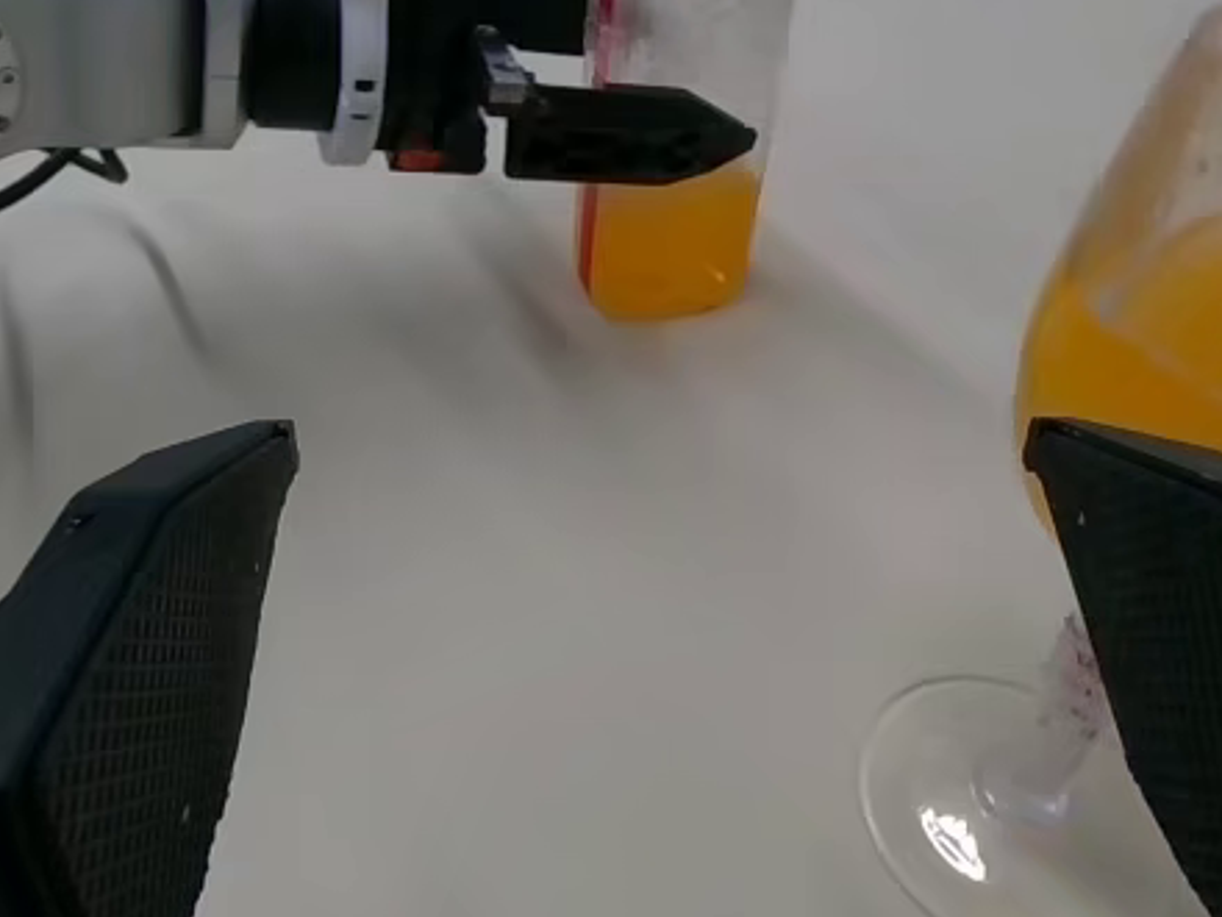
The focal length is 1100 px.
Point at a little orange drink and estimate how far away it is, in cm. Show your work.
Position in the image: (667, 245)
Opposite edges: (593, 48), (784, 63)
Apparent span = sqrt((784 - 593)^2 + (63 - 48)^2) = 192 px
True span: about 5.8 cm
Depth = focal length * true span / apparent span = 1100 * 5.8 / 192 = 33.2 cm
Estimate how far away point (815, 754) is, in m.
0.25
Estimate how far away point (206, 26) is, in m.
0.27
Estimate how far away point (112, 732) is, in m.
0.07
